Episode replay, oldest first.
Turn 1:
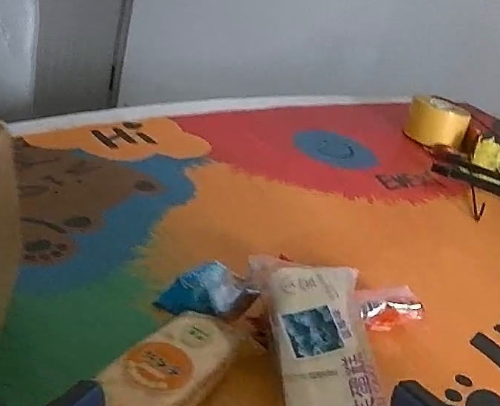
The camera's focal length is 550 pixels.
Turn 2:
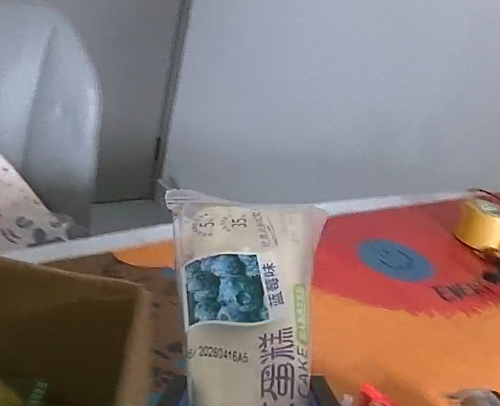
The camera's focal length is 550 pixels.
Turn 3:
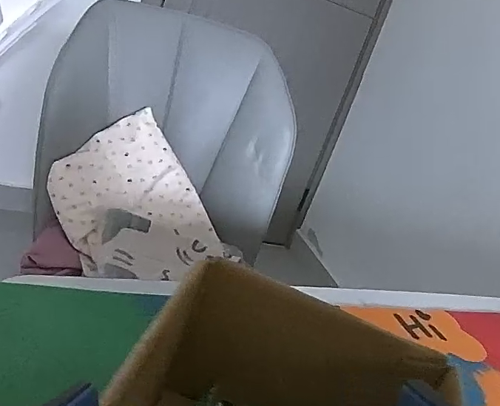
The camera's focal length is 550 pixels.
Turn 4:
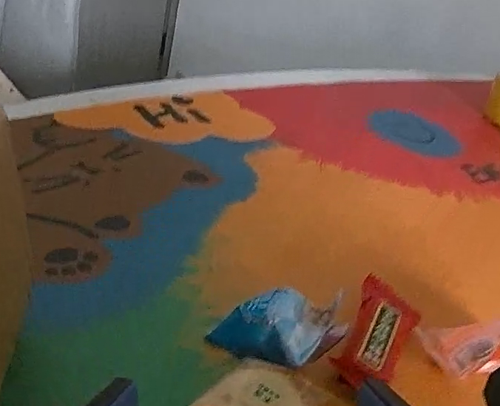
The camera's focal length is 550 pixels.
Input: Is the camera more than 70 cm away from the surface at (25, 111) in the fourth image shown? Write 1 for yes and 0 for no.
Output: 0
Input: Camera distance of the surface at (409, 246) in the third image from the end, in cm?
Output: 66.1
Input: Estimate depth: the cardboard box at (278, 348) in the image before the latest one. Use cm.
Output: 30.2
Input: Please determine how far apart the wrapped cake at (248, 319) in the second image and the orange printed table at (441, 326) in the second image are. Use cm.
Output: 40.9
